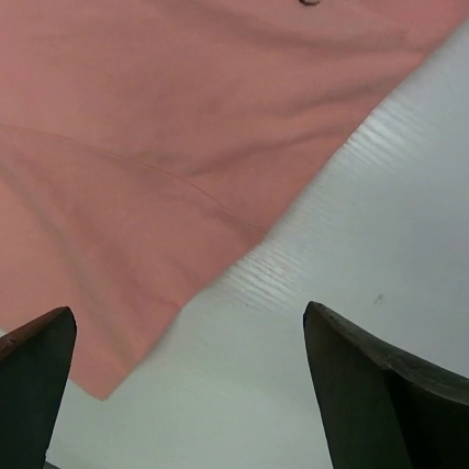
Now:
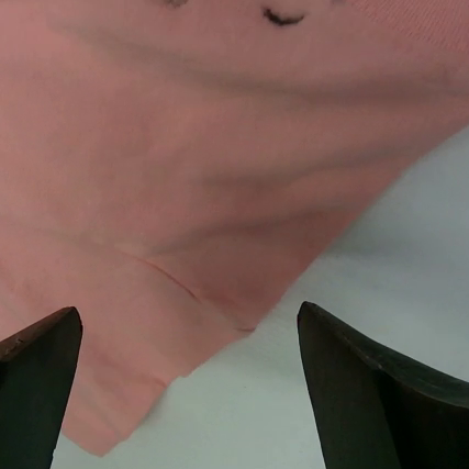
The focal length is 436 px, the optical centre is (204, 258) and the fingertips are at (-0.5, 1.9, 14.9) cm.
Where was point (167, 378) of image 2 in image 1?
[182, 299]
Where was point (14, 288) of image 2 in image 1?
[63, 211]
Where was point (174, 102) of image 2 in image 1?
[228, 50]
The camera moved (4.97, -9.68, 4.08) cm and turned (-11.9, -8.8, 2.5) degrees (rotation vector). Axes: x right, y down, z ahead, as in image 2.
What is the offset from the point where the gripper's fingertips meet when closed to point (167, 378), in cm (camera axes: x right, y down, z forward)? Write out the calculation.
Match in image 1: (182, 299)
Lens distortion: small
With the camera's turn undone = (182, 299) rotated by (11.9, 8.8, -2.5) degrees = (249, 207)
Shift in y = 207 - 378 = -171 px
Pixels from centre = 207 - 258 = -51 px
Depth = (focal length * move down - pixels from centre * move ahead) / shift = (436 * (-9.68) - (-51) * 4.08) / (-171) = (-4220.48 - (-208.08)) / (-171) = -4012.4 / (-171) = 23.5 cm
Right of the camera = (x - centre x) * depth / focal length = (167 - 204) * 23.5 / 436 = -2.0 cm
Down from the camera = (y - centre y) * depth / focal length = (378 - 258) * 23.5 / 436 = 6.5 cm
From the fingertips = (right, down, depth) - fingertips = (-2.0, 6.5, 23.5) - (-0.5, 1.9, 14.9) = (-1.5, 4.6, 8.6) cm
Between the fingers? no
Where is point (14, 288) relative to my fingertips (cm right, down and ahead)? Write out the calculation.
Match in image 1: (63, 211)
Lens distortion: small
With the camera's turn undone = (63, 211) rotated by (11.9, 8.8, -2.5) degrees = (126, 124)
Shift in y = 124 - 288 = -164 px
Pixels from centre = 124 - 258 = -134 px
Depth = (focal length * move down - pixels from centre * move ahead) / shift = (436 * (-9.68) - (-134) * 4.08) / (-164) = (-4220.48 - (-546.72)) / (-164) = -3673.76 / (-164) = 22.4 cm
Right of the camera = (x - centre x) * depth / focal length = (14 - 204) * 22.4 / 436 = -9.8 cm
Down from the camera = (y - centre y) * depth / focal length = (288 - 258) * 22.4 / 436 = 1.5 cm
From the fingertips = (right, down, depth) - fingertips = (-9.8, 1.5, 22.4) - (-0.5, 1.9, 14.9) = (-9.3, -0.4, 7.5) cm
Between the fingers? no
